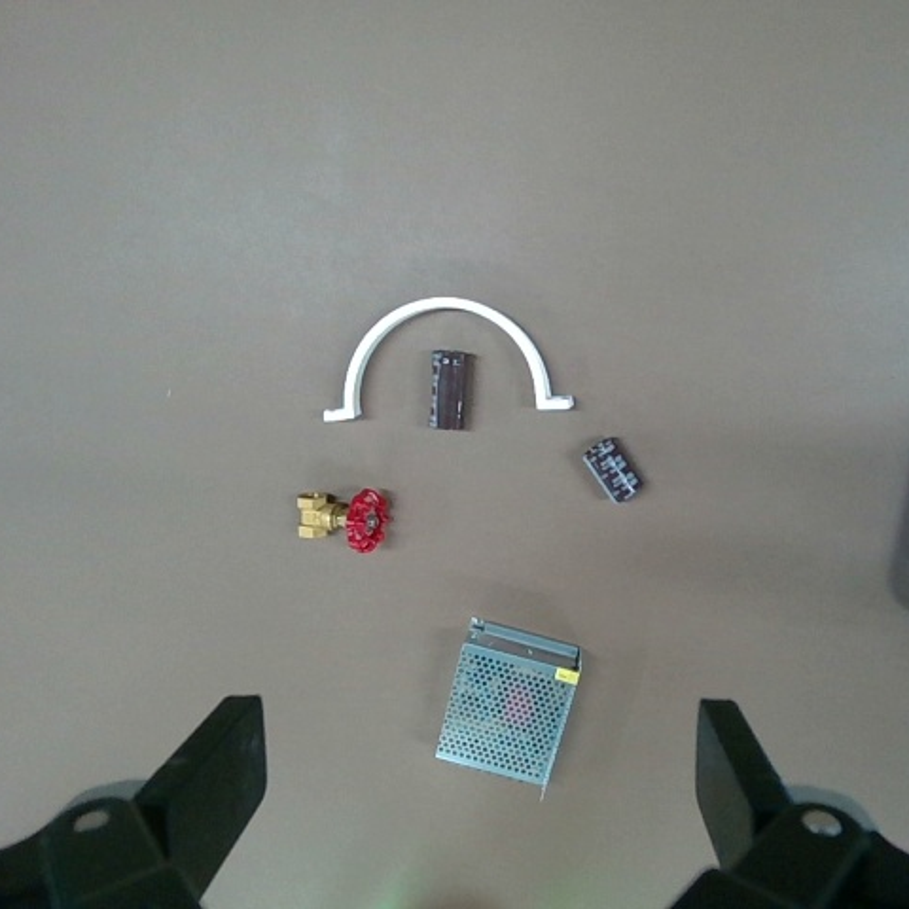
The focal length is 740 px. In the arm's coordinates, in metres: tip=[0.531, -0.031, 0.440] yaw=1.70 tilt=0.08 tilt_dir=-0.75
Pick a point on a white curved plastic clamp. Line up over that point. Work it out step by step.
White curved plastic clamp: at (548, 402)
Where the gripper would land: (549, 460)
Offset right in the image ≈ 0.000 m
Offset up in the image ≈ 0.050 m
Image right, in the arm's axes = (cos(yaw), sin(yaw)) = (cos(1.70), sin(1.70)) = (-0.129, 0.992)
Image up, in the arm's axes = (-sin(yaw), cos(yaw)) = (-0.992, -0.129)
Move = offset right * image right + offset up * image up = 0.000 * (-0.129, 0.992) + 0.050 * (-0.992, -0.129) = (-0.050, -0.006) m
Target = tip + move = (0.531, -0.031) + (-0.050, -0.006) = (0.481, -0.037) m
Length of the move = sqrt((-0.050)^2 + (-0.006)^2) = 0.050 m
Lined up before moving (within 0.02 m)? 0.050 >= 0.02, so no
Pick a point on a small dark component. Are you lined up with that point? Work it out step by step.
Small dark component: at (606, 463)
Where the gripper would land: (549, 460)
Offset right in the image ≈ 0.046 m
Offset up in the image ≈ 0.002 m
Image right, in the arm's axes = (cos(yaw), sin(yaw)) = (cos(1.70), sin(1.70)) = (-0.129, 0.992)
Image up, in the arm's axes = (-sin(yaw), cos(yaw)) = (-0.992, -0.129)
Move = offset right * image right + offset up * image up = 0.046 * (-0.129, 0.992) + 0.002 * (-0.992, -0.129) = (-0.008, 0.045) m
Target = tip + move = (0.531, -0.031) + (-0.008, 0.045) = (0.523, 0.014) m
Length of the move = sqrt((-0.008)^2 + 0.045^2) = 0.046 m
Lined up (within 0.02 m)? 0.046 >= 0.02, so no
